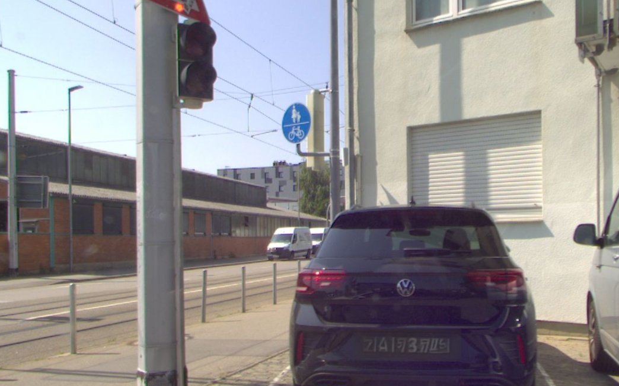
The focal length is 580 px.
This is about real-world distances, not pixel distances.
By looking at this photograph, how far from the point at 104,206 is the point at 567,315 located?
102 ft

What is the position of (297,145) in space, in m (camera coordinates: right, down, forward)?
(-0.15, -0.68, 8.78)

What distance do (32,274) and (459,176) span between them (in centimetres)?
2590

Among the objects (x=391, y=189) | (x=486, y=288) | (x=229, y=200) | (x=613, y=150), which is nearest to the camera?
(x=486, y=288)

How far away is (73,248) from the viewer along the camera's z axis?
3168cm

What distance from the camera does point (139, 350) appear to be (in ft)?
25.0

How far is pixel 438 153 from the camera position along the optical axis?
8.41 meters

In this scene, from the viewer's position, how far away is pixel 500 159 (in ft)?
25.8

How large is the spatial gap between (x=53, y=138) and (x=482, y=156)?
1755 inches

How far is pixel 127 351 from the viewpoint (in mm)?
7611

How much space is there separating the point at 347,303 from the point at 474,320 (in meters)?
0.82

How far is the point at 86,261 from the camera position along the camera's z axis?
107ft

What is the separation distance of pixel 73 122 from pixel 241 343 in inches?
1072

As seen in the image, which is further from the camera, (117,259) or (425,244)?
(117,259)

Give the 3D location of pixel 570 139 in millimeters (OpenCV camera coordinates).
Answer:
(3327, -658, 7218)

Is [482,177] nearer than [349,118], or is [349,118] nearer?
[482,177]

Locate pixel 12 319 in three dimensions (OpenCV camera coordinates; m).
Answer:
(-5.65, 2.36, 11.51)

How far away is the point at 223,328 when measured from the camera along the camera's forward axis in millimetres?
9166

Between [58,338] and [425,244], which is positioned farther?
[58,338]

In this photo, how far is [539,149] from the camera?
752 cm

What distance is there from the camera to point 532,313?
365cm

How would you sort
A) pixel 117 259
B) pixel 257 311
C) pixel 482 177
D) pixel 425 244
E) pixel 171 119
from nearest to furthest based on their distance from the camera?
pixel 425 244 → pixel 171 119 → pixel 482 177 → pixel 257 311 → pixel 117 259

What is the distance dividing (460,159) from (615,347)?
4035 mm
